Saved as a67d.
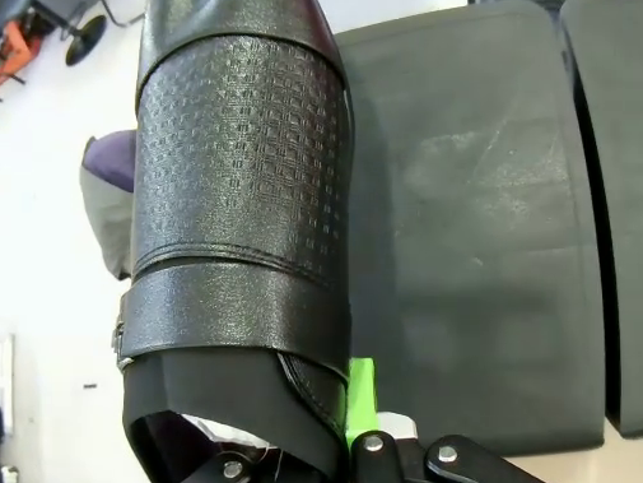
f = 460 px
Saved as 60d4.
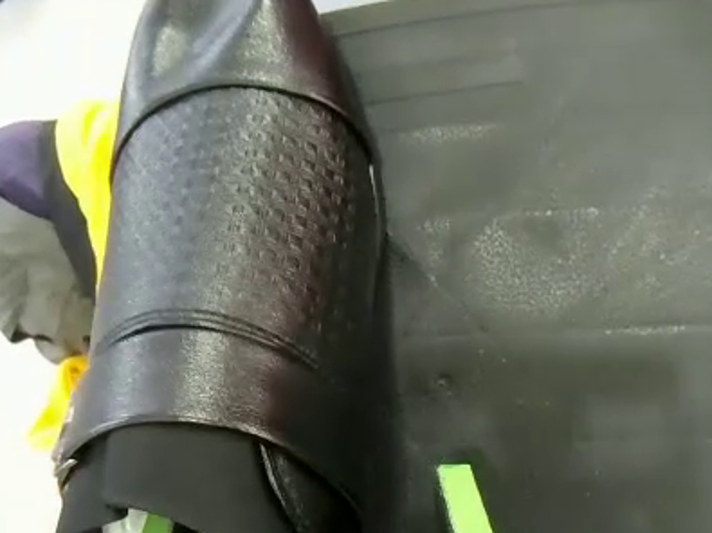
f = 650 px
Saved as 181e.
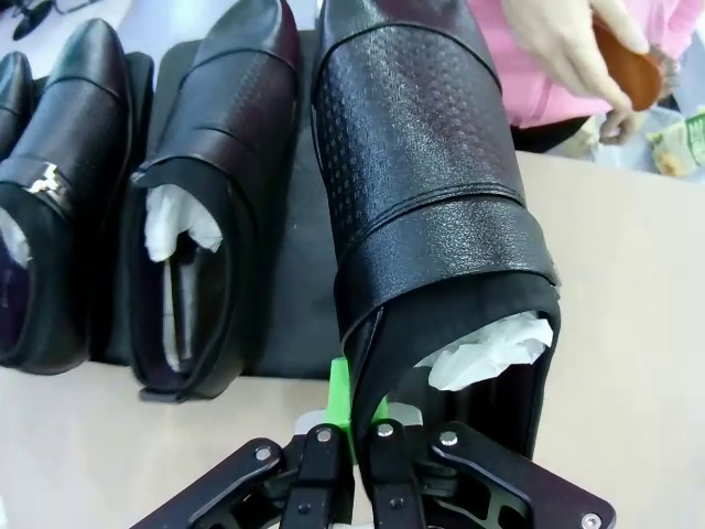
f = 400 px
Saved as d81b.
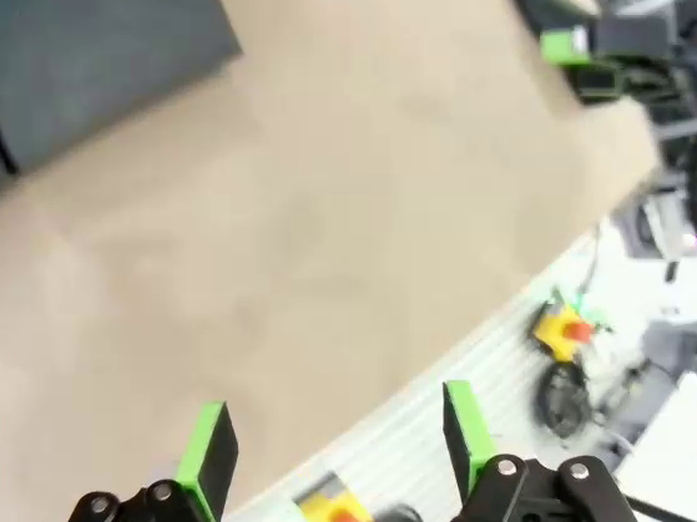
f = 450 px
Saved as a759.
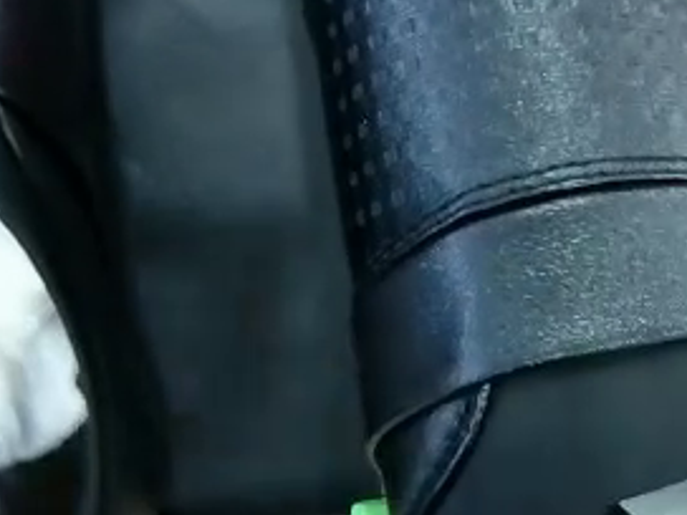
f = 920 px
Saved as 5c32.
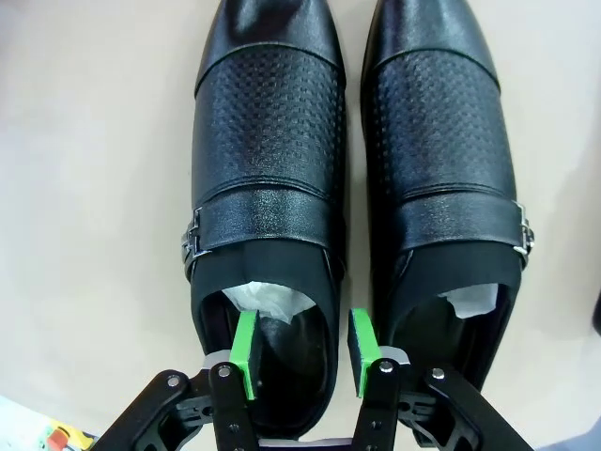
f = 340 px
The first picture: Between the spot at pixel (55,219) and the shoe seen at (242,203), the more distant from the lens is the spot at pixel (55,219).
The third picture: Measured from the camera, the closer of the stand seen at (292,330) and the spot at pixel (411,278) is the spot at pixel (411,278).
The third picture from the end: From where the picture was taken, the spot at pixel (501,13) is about fifty-seven centimetres away.
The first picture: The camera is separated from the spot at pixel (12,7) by one hundred eighty-three centimetres.
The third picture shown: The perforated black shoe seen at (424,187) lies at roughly eleven centimetres from the camera.
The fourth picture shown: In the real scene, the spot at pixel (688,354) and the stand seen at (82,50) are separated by three hundred forty centimetres, point to point.
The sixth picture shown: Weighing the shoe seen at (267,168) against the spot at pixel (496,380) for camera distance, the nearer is the shoe seen at (267,168).
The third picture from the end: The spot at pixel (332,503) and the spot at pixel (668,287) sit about sixty-five centimetres from each other.
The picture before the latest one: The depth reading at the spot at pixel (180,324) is twenty-seven centimetres.
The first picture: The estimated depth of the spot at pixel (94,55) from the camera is two hundred twenty-four centimetres.
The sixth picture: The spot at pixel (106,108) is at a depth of twenty centimetres.
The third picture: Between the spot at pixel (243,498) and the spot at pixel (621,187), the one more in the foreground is the spot at pixel (243,498).
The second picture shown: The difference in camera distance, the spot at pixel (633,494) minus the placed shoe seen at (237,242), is three centimetres.
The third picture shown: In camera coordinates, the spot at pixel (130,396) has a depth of thirty-two centimetres.
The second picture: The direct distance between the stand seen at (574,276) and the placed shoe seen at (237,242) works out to ten centimetres.
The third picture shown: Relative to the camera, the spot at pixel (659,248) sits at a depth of thirty-five centimetres.
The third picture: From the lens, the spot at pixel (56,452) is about thirty centimetres away.
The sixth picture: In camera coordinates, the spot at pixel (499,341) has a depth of fifteen centimetres.
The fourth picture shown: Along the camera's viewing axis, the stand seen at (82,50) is twenty-nine centimetres out.
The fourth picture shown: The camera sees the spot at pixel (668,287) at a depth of sixty-four centimetres.
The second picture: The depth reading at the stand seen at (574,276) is eighteen centimetres.
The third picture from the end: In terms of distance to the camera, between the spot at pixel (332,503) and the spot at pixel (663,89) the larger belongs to the spot at pixel (332,503).
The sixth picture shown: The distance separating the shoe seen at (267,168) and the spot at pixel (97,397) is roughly thirty-two centimetres.
